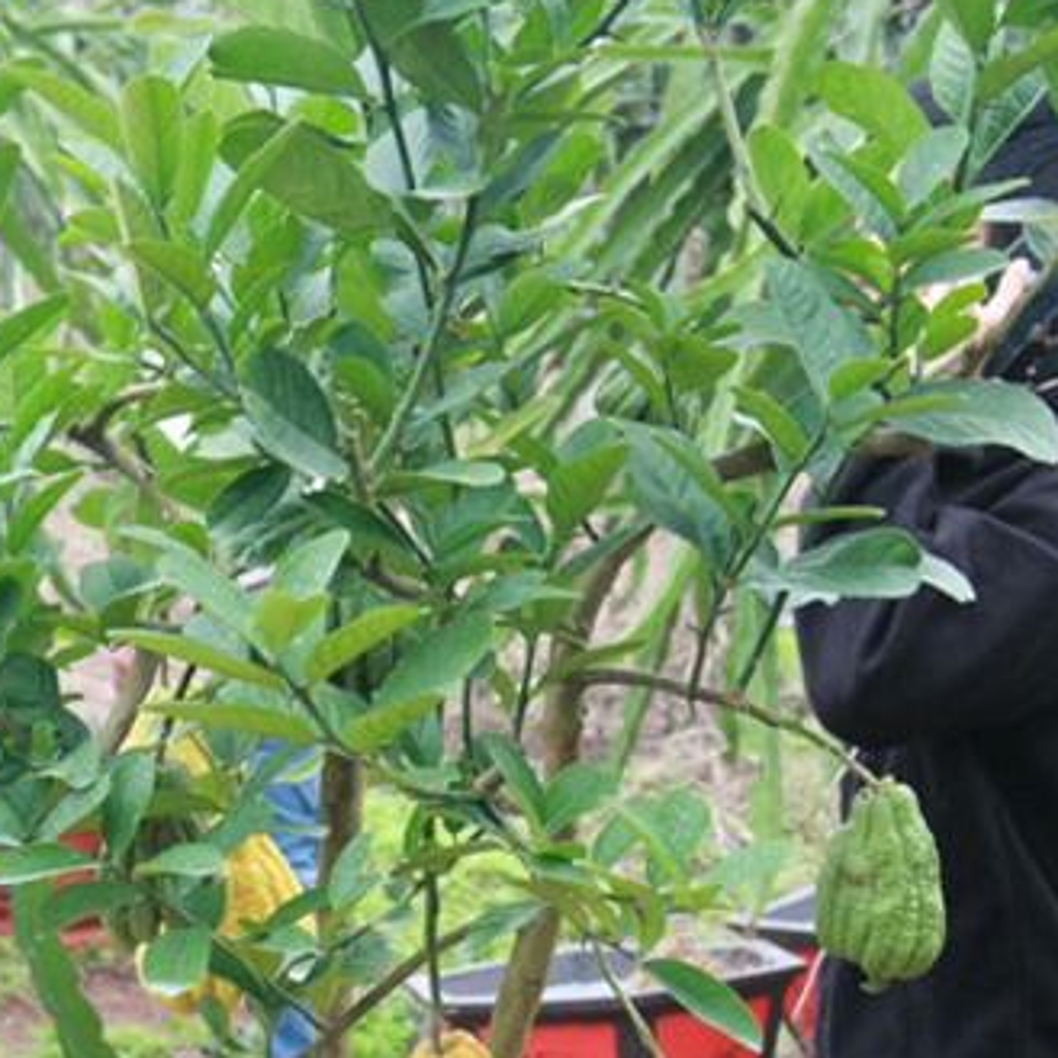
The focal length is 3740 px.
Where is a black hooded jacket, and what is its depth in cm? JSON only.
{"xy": [1017, 789], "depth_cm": 301.8}
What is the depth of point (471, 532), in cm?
246.3
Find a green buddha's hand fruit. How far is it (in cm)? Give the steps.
Pixel: (882, 889)
Opposite edges: (882, 783), (882, 988)
Size in the image = 988 − 783 = 205 px
Physical size ≈ 13.5 cm
Distance = focal length × physical size ÷ size in the image = 3740 × 13.5 ÷ 205 = 246.3 cm
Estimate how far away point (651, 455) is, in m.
2.449
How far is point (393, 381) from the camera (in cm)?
246.7
